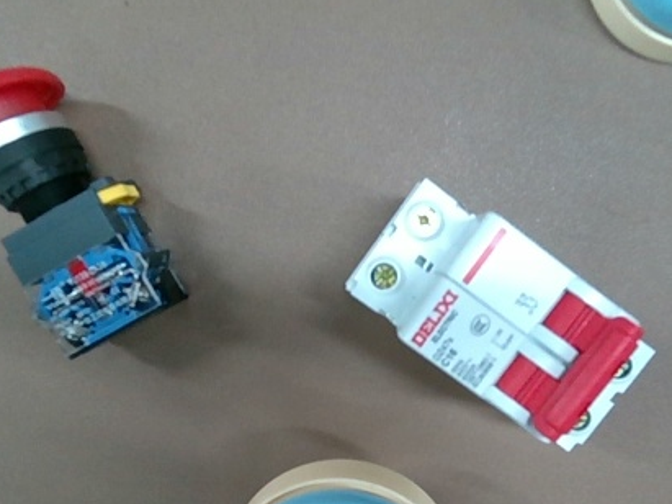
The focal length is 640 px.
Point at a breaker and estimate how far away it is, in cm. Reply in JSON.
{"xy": [478, 298], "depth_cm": 14.2}
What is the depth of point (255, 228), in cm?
20.4
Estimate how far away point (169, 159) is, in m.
0.201
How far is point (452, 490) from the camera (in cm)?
21.7
